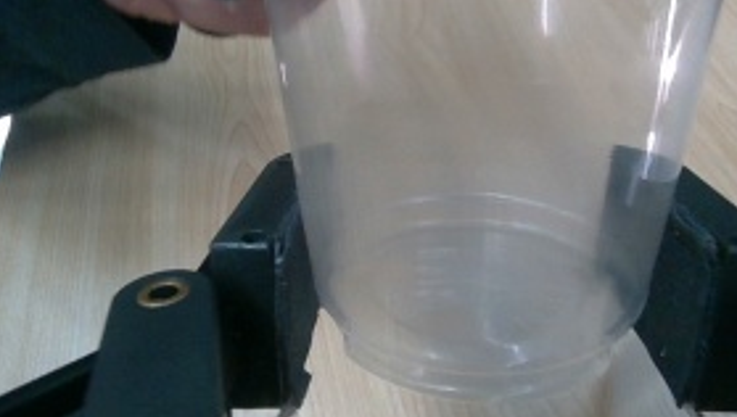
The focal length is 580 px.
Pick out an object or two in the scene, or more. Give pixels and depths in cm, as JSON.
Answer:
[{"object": "cup", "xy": [474, 114], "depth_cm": 6.7}]

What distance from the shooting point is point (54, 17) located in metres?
0.21

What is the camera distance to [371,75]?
6.7 centimetres

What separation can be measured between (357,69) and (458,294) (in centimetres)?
3.4

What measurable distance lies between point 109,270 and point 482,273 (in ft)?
0.80

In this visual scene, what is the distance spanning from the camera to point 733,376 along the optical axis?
79 mm

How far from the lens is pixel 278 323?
8.2 cm

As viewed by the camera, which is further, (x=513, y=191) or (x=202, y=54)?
(x=202, y=54)

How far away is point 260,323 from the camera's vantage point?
0.08 metres

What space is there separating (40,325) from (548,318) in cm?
25.5

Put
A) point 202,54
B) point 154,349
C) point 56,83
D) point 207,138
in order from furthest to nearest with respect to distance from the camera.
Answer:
1. point 202,54
2. point 207,138
3. point 56,83
4. point 154,349

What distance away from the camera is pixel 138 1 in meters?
0.20

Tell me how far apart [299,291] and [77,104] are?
30.7 cm

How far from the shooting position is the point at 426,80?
6.6 cm

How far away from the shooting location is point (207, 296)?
0.07m

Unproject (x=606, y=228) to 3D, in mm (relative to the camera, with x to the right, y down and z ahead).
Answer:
(32, 3, 75)

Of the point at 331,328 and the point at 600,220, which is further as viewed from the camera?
the point at 331,328

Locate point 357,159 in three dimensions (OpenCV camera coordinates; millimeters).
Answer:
(-1, -6, 74)
